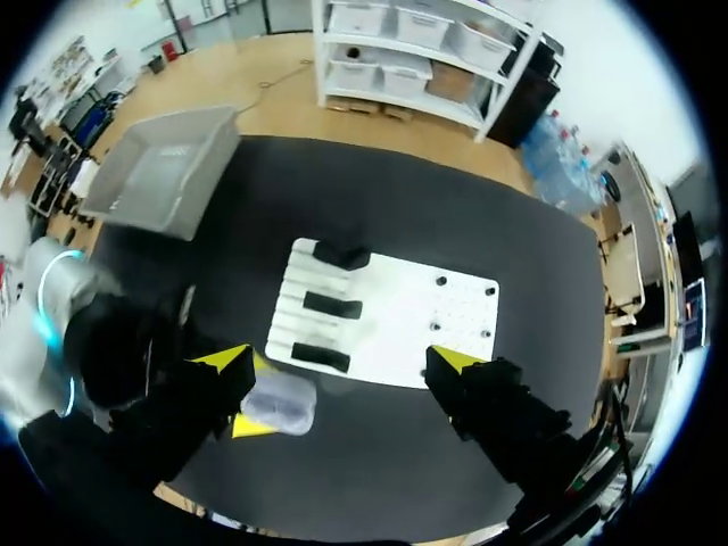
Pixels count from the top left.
The spot at (x=460, y=159) closer than the spot at (x=463, y=296)? (Y/N) N.
So how far away from us is the spot at (x=479, y=352) in this picture in inches? Leave out the unit. 10.8
Between the spot at (x=312, y=256) and the spot at (x=479, y=352), what's the distance in inches? Leave out the unit. 10.1
